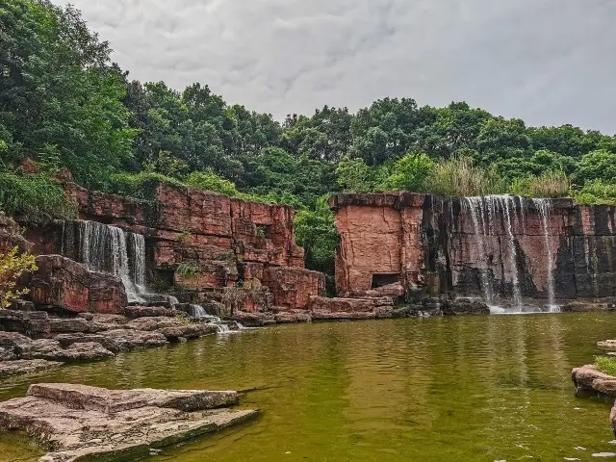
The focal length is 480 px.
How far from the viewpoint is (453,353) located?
36.6 ft

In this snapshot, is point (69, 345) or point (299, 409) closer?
point (299, 409)

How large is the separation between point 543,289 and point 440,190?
10.8m

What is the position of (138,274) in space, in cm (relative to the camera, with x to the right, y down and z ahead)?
(-927, 239, 2612)

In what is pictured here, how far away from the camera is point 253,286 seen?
91.5 feet

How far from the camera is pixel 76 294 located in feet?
56.6

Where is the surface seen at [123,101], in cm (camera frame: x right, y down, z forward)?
(-1708, -1199, 4438)

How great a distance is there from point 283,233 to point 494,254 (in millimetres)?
15398

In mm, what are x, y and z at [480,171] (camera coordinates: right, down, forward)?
(14689, -5033, 40719)

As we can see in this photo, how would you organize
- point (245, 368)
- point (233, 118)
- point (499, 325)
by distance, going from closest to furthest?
point (245, 368)
point (499, 325)
point (233, 118)

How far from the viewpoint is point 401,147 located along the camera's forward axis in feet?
188

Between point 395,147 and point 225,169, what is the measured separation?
20921mm

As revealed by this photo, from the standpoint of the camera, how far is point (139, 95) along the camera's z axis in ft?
148

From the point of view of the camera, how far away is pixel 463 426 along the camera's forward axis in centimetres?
541

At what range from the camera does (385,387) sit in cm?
760

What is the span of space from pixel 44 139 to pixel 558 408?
28598mm

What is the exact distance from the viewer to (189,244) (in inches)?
1156

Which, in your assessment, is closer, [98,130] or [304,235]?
[98,130]

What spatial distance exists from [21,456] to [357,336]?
12599 millimetres

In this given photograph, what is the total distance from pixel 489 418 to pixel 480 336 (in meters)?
9.94

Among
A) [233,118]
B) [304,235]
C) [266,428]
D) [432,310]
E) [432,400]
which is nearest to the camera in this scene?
[266,428]

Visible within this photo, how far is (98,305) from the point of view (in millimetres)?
18078
